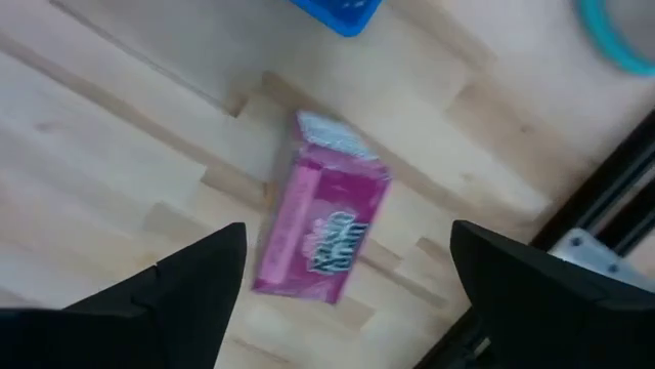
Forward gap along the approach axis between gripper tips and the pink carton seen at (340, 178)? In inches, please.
1.2 inches
